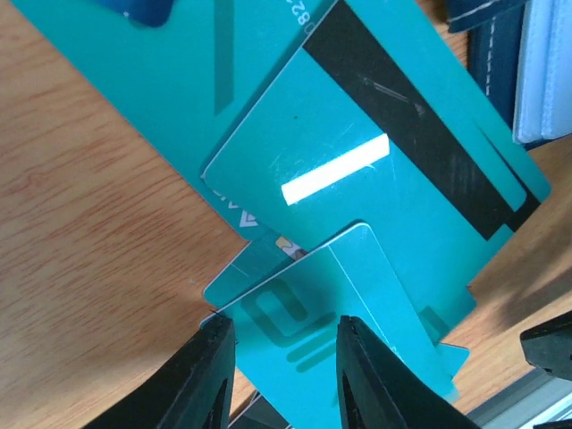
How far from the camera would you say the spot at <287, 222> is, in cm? Approximately 8.8 centimeters.
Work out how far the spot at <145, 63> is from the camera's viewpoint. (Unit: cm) Estimated at 6.6 centimeters.
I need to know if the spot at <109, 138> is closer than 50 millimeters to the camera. No.
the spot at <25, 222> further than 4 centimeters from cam Yes.
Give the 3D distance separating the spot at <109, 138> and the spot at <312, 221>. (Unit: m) Looks like 0.050 meters.
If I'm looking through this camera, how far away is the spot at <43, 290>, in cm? Maybe 7.7 centimeters.
